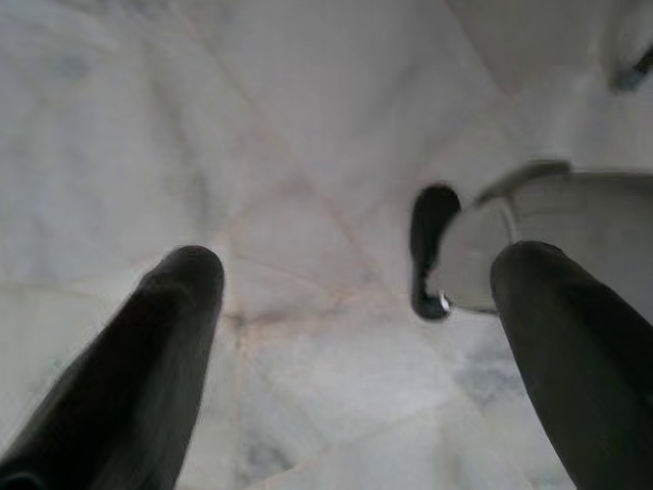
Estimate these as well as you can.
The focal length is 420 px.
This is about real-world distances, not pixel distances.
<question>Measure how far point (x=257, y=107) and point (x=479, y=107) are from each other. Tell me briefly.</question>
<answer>Straight line: 28.9 cm.</answer>
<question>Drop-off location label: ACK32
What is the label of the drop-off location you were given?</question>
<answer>The drop-off location label is ACK32.</answer>
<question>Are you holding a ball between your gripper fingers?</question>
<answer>No, nothing is held.</answer>
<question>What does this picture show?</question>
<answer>It shows two dark gripper fingers above a pale marble-like floor, with a grey shape and a black, shoe-like object on the right.</answer>
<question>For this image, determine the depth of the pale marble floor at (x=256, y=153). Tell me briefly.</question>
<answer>56.2 cm or so.</answer>
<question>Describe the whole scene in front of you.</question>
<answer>My two dark gripper fingers reach in from the bottom left and bottom right over a pale, veined marble-like floor. On the right, behind one finger, there is a grey shape with a black, shoe-like object at its end. Another blurry dark item is partly visible at the top right edge.</answer>
